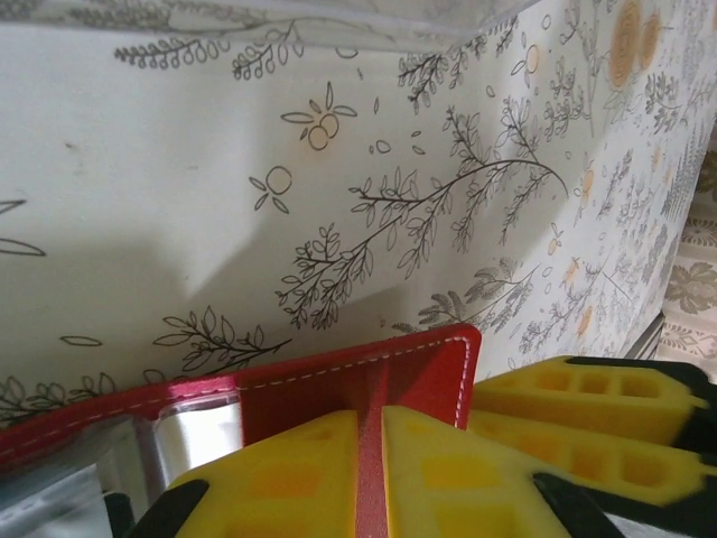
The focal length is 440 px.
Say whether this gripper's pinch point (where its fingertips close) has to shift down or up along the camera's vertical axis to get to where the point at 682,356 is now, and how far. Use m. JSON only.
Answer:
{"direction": "down", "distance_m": 0.081}

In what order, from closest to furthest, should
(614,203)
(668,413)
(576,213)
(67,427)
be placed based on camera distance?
(67,427) < (668,413) < (576,213) < (614,203)

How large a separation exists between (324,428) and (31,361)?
0.048 metres

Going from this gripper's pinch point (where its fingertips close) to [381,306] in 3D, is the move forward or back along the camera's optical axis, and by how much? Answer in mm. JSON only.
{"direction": "forward", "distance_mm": 27}

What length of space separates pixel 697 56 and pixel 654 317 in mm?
320

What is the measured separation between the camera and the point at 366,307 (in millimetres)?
117

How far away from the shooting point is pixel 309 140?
89 mm

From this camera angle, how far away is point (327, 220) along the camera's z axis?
0.323 feet

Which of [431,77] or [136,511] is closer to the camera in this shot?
[136,511]

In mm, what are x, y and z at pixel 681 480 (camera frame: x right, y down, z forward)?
(70, 46, 95)

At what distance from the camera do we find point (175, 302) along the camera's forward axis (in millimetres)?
77

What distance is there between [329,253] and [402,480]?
54 millimetres

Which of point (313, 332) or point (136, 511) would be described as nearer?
point (136, 511)

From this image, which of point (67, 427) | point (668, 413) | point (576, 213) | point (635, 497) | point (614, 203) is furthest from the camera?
point (614, 203)

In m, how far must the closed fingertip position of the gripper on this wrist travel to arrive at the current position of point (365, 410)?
0.004

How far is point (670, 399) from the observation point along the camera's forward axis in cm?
11.7

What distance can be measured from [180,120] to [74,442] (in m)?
0.053

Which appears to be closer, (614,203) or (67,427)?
(67,427)

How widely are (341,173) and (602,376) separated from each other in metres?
0.103

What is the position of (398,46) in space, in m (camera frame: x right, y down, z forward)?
(0.008, -0.051, 0.099)

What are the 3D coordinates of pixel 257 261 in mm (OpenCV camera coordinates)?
(-21, -2, 88)

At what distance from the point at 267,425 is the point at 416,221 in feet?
0.221

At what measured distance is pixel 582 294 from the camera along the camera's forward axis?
262mm

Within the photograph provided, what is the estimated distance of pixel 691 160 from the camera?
0.413 meters

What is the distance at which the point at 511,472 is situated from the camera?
6.3 cm

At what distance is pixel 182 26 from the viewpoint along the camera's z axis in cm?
6.6

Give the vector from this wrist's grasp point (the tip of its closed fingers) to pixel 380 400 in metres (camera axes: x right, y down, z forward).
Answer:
(0.002, -0.005, 0.003)
